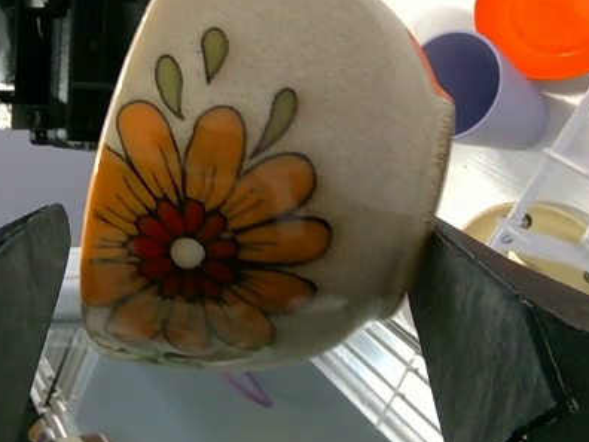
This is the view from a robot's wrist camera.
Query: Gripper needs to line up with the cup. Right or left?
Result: right
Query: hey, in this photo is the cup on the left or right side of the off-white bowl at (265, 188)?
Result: right
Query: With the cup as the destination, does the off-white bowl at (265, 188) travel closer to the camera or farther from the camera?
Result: farther
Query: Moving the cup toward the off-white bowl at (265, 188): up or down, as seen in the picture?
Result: down
